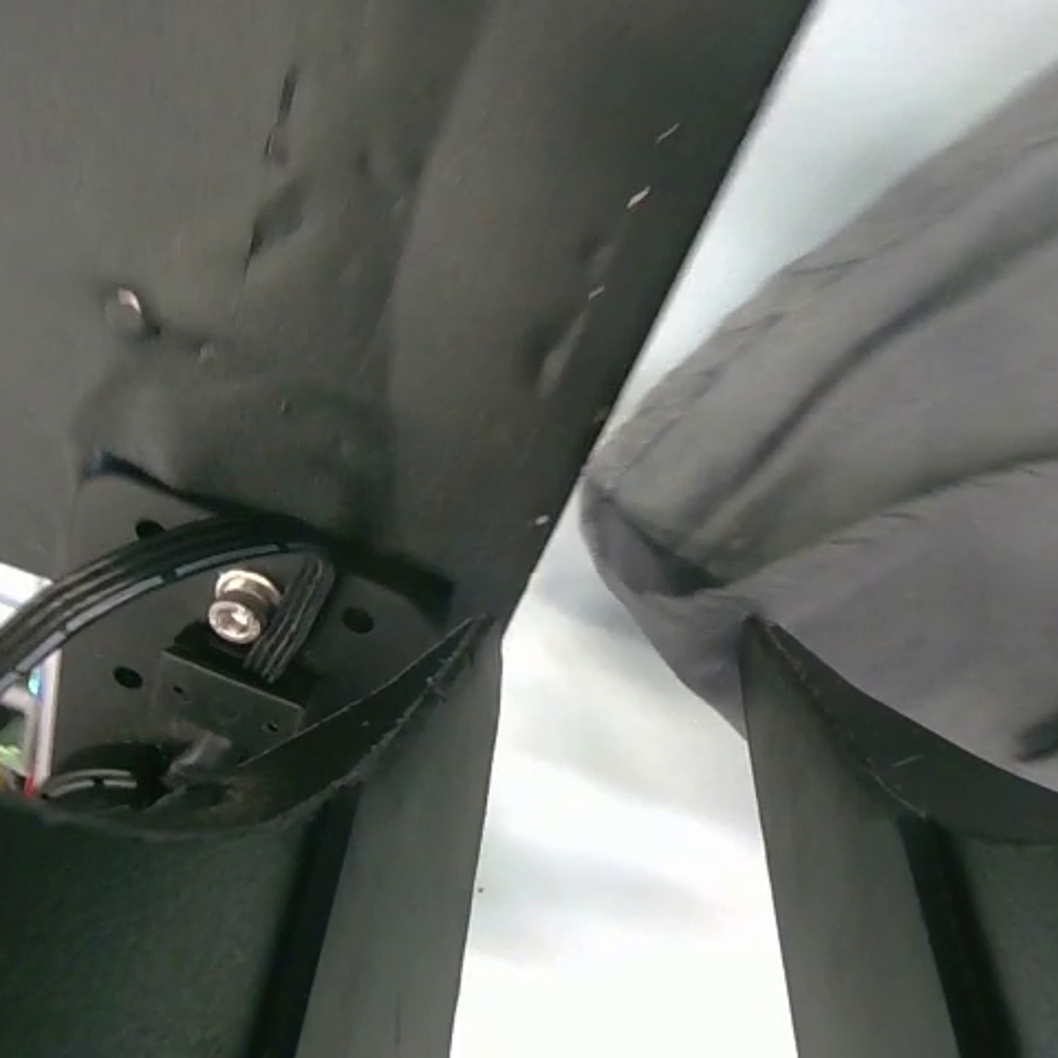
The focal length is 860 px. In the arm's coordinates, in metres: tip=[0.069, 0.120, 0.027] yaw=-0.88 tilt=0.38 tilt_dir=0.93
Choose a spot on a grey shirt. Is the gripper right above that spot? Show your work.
Grey shirt: pixel (1012, 397)
Going straight down, the gripper lands at: (615, 578)
Offset right in the picture ≈ 0.064 m
Offset up in the picture ≈ 0.038 m
Picture right, in the arm's axes = (cos(yaw), sin(yaw)) = (cos(-0.88), sin(-0.88)) = (0.637, -0.771)
Picture up, in the arm's axes = (-sin(yaw), cos(yaw)) = (0.771, 0.637)
Move = offset right × picture right + offset up × picture up = 0.064 × (0.637, -0.771) + 0.038 × (0.771, 0.637) = (0.070, -0.025) m
New position = tip + move = (0.069, 0.120) + (0.070, -0.025) = (0.139, 0.095) m
Distance to move = √(0.070² + (-0.025)²) = 0.074 m
Lined up (within 0.02 m)? 0.074 ≥ 0.02, so no
